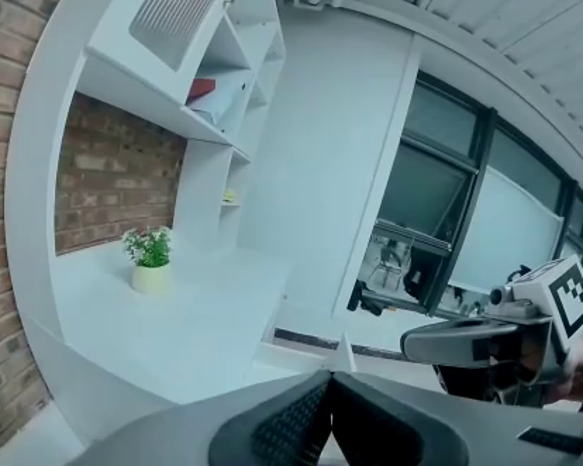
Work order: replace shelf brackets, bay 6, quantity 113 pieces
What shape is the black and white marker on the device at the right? Square
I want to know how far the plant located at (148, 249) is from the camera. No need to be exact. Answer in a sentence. The plant located at (148, 249) appears at a camera distance of 0.6m.
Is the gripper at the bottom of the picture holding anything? No, nothing that can be seen
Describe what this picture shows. A wide-angle view from a gripper shows a white desk with a small potted plant, white shelves above it, a brick wall and dark-framed windows, with another device at the right.
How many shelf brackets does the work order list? 113 pieces
